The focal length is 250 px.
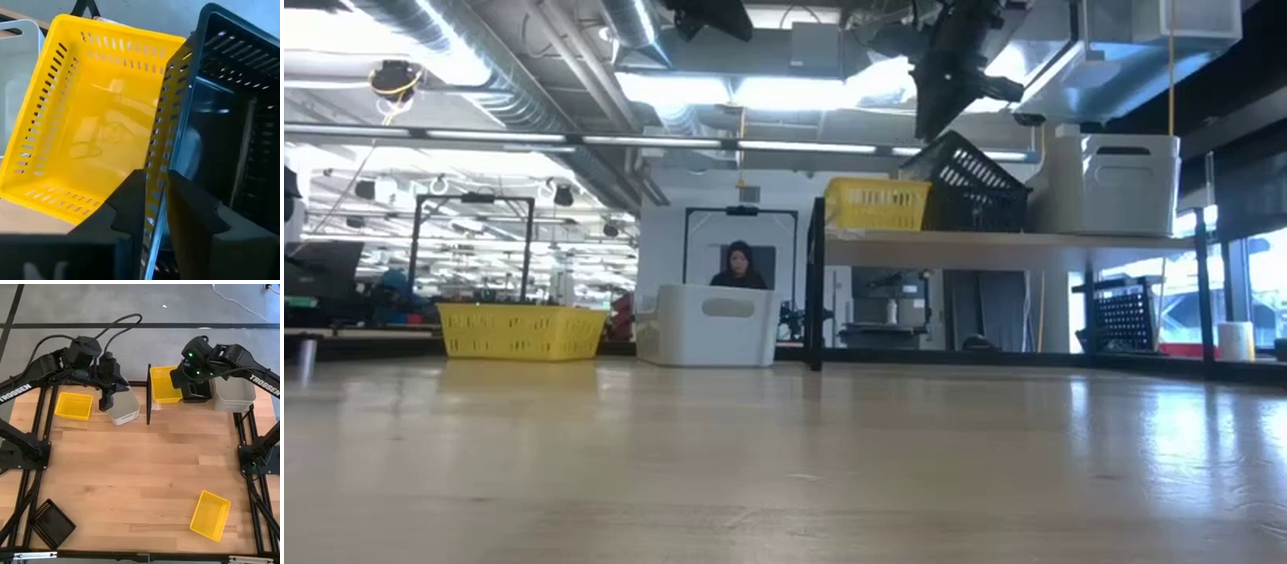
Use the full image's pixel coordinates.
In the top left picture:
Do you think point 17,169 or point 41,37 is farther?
point 41,37

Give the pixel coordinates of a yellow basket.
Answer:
[95, 127]

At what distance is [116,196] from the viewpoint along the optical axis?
78mm

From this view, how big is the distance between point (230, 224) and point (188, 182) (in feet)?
0.096

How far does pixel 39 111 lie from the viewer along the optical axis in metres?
0.213

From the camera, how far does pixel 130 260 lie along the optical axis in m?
0.057

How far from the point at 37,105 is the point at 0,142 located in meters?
0.251

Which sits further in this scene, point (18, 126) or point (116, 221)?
point (18, 126)

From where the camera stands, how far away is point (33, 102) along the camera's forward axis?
204 mm

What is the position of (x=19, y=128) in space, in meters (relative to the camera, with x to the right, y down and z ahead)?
(-0.096, -0.009, 0.196)

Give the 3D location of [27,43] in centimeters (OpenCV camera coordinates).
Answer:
(-18.7, -16.0, 40.6)

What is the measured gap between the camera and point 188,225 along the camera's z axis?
0.238 ft

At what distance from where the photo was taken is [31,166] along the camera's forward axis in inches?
8.59

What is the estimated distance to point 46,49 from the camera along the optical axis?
20.4 cm

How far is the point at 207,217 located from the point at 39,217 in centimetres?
37.9

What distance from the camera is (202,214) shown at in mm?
67

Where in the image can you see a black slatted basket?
(261, 148)

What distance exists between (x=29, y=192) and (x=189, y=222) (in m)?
0.174
